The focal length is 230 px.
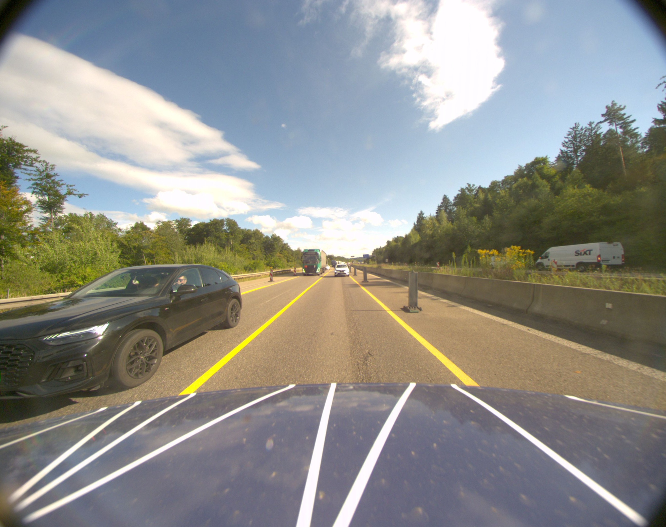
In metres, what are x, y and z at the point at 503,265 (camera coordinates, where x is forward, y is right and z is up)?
(9.29, 6.71, 0.03)

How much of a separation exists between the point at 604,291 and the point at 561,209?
30887 mm

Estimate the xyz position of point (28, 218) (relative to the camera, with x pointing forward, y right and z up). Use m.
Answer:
(29.19, -38.17, 5.96)

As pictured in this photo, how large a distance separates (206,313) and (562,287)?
8818 mm

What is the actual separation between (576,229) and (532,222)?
6.11 meters

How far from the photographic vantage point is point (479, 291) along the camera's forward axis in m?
8.87

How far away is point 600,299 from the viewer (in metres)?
4.80

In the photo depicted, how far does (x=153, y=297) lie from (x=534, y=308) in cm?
895

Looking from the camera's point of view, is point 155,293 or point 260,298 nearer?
point 155,293

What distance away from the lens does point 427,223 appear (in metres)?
71.0

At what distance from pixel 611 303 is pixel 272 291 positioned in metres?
13.9

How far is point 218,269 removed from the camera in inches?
1628

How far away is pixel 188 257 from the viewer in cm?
4396

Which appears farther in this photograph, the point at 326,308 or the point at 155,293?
the point at 326,308

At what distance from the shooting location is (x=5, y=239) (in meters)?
29.0

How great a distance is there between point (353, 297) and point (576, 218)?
30137 mm

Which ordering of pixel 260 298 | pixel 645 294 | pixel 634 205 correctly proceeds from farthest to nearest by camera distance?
pixel 634 205, pixel 260 298, pixel 645 294

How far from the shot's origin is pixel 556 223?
2697 centimetres

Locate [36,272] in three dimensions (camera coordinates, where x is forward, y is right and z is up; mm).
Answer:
(19596, -24953, -512)

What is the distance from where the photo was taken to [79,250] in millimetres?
25756

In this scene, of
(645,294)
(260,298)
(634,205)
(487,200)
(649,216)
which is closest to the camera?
(645,294)

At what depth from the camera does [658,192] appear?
20361 millimetres
